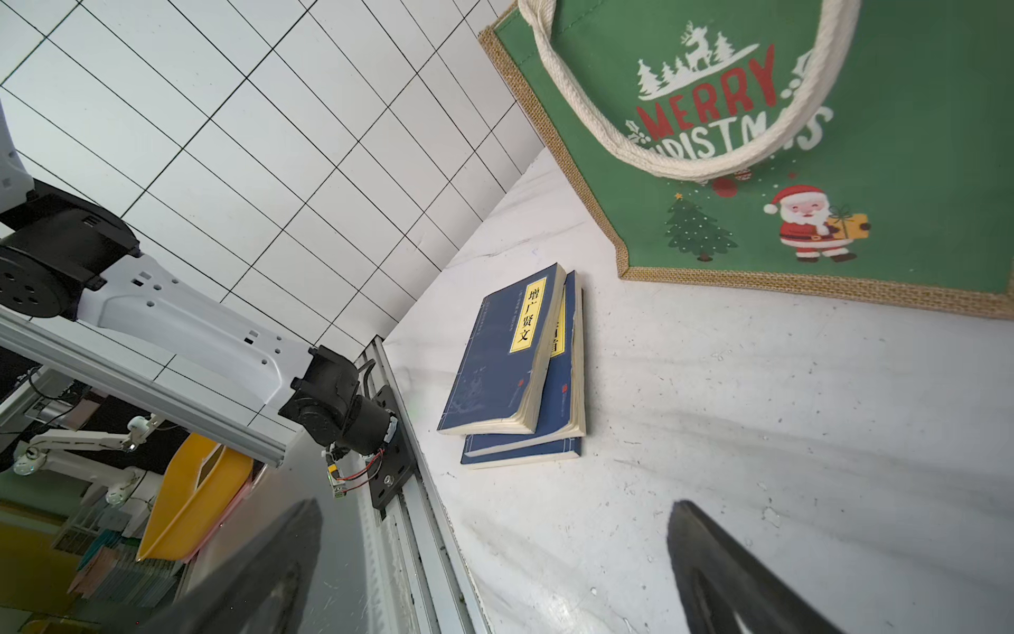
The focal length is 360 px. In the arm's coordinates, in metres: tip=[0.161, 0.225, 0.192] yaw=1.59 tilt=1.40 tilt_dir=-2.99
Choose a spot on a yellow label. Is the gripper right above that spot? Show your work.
Yellow label: pixel (536, 289)
Spot straight below the gripper: below the image
Error right in the image ≈ -0.044 m
Error up in the image ≈ 0.294 m
Image right, in the arm's axes = (cos(yaw), sin(yaw)) = (cos(1.59), sin(1.59)) = (-0.019, 1.000)
Image up, in the arm's axes = (-sin(yaw), cos(yaw)) = (-1.000, -0.019)
Move = error right × image right + error up × image up = -0.044 × (-0.019, 1.000) + 0.294 × (-1.000, -0.019) = (-0.293, -0.050) m
Goal = tip + move = (0.161, 0.225) + (-0.293, -0.050) = (-0.132, 0.175) m
Distance to move = √((-0.293)² + (-0.050)²) = 0.297 m
Lined up (within 0.02 m)? 0.297 ≥ 0.02, so no
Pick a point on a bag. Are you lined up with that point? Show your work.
Bag: pixel (804, 164)
Spot straight below the gripper: below the image
Error right in the image ≈ 0.159 m
Error up in the image ≈ 0.164 m
Image right, in the arm's axes = (cos(yaw), sin(yaw)) = (cos(1.59), sin(1.59)) = (-0.019, 1.000)
Image up, in the arm's axes = (-sin(yaw), cos(yaw)) = (-1.000, -0.019)
Move = error right × image right + error up × image up = 0.159 × (-0.019, 1.000) + 0.164 × (-1.000, -0.019) = (-0.167, 0.156) m
Goal = tip + move = (0.161, 0.225) + (-0.167, 0.156) = (-0.006, 0.381) m
Distance to move = √((-0.167)² + 0.156²) = 0.229 m
Lined up (within 0.02 m)? 0.229 ≥ 0.02, so no
